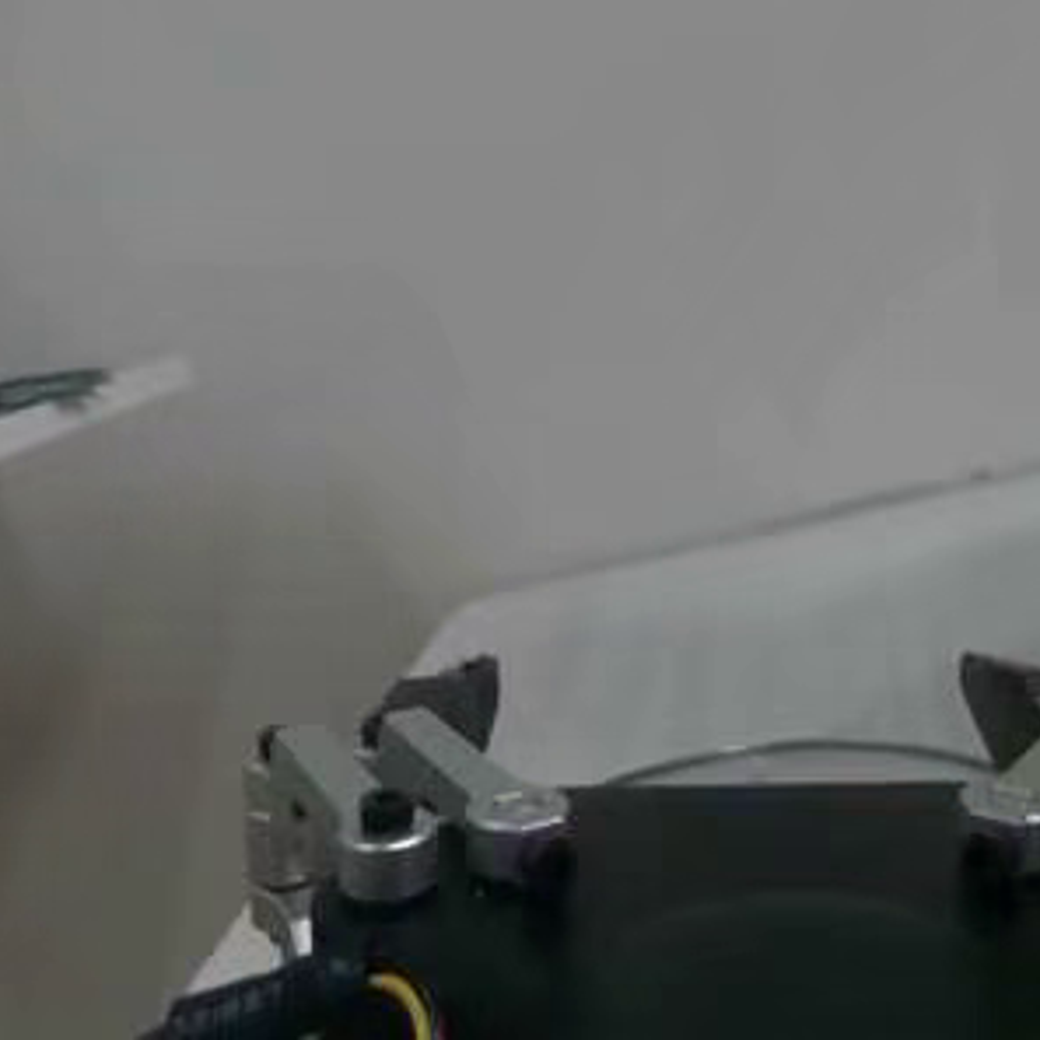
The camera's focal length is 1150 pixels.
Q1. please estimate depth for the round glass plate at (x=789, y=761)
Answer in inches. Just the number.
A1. 17.9

